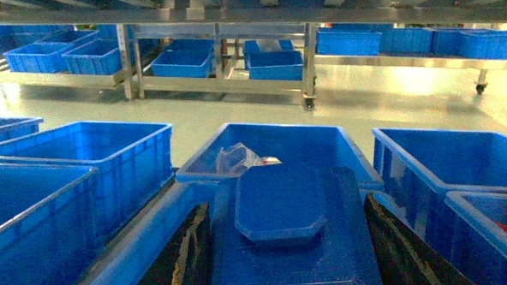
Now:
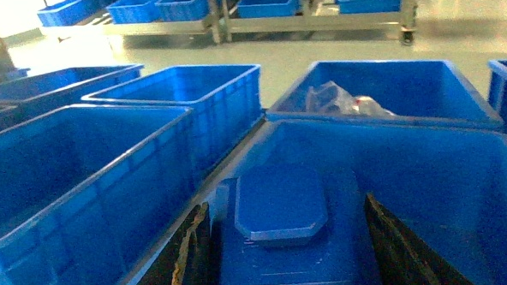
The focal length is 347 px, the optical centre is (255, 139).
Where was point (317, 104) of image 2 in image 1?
[227, 165]
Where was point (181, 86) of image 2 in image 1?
[85, 144]
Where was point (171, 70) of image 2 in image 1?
[76, 126]
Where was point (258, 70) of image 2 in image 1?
[169, 129]
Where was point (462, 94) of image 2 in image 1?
[353, 158]
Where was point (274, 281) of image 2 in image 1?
moved
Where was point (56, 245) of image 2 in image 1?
out of view
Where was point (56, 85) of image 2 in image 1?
out of view
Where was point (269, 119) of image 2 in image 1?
[178, 180]
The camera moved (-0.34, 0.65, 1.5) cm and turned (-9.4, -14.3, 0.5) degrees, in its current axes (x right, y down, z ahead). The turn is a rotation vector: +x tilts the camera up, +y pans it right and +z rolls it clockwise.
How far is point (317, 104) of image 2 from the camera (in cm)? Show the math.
Match in image 1: (227, 165)
Lens distortion: small
With the camera's turn undone = (227, 165) rotated by (9.4, 14.3, -0.5) degrees = (314, 107)
Parallax in x = 314 - 317 = -3 px, too small to triangulate
Depth ~ 77.8 cm
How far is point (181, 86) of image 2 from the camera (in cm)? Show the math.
Match in image 1: (85, 144)
Lens distortion: small
With the camera's turn undone = (85, 144) rotated by (9.4, 14.3, -0.5) degrees = (181, 89)
Parallax in y = 89 - 86 = 3 px, too small to triangulate
Depth ~ 112.9 cm
